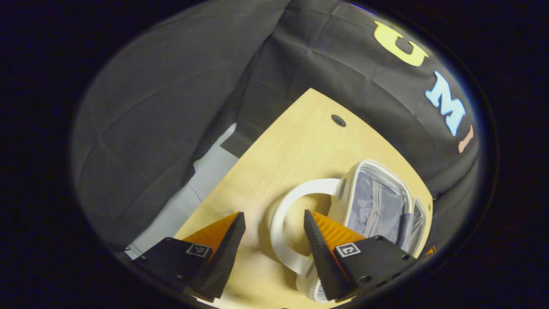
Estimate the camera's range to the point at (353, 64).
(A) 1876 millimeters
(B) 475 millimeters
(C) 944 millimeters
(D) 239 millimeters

B

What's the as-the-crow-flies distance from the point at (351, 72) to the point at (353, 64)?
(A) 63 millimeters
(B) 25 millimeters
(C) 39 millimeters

A

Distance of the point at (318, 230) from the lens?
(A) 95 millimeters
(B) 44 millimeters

A

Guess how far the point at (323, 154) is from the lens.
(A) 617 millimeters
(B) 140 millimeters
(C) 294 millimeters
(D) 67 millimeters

C

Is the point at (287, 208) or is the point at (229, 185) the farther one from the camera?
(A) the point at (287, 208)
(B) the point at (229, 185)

B

